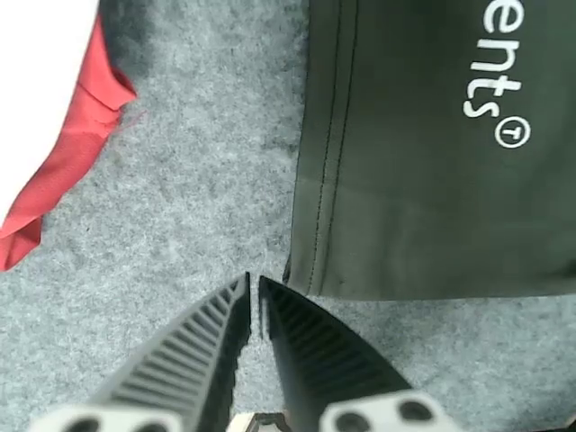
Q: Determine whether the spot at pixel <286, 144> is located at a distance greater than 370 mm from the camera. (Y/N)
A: N
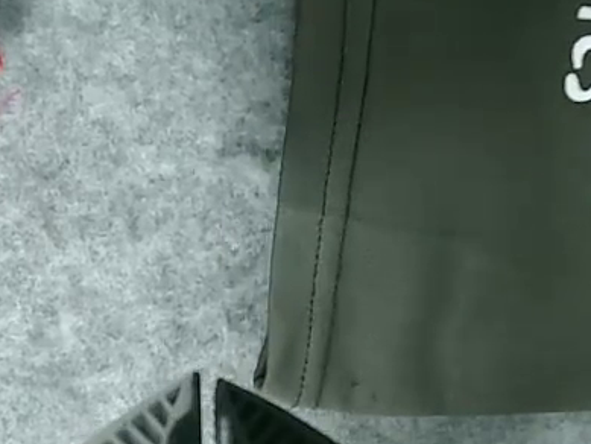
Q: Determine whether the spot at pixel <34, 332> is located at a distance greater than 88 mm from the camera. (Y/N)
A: Y
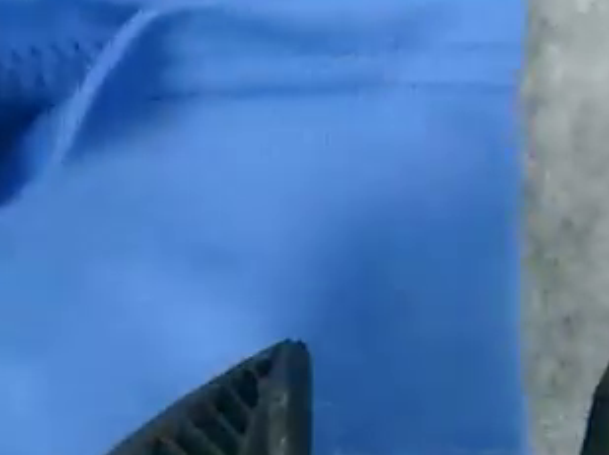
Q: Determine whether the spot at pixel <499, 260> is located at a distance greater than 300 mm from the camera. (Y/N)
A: N
